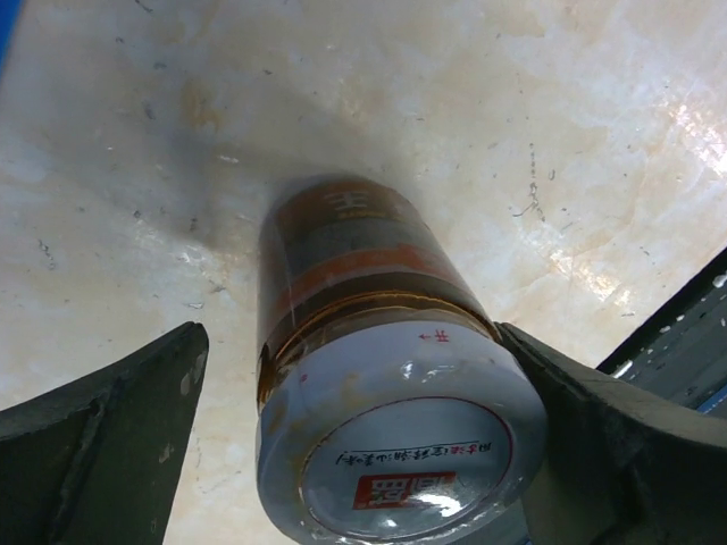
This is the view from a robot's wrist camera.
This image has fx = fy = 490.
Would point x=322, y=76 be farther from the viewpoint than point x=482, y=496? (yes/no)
yes

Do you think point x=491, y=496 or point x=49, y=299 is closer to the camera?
point x=491, y=496

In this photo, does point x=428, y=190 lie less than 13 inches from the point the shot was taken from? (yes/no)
yes

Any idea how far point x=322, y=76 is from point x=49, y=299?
~4.8 inches

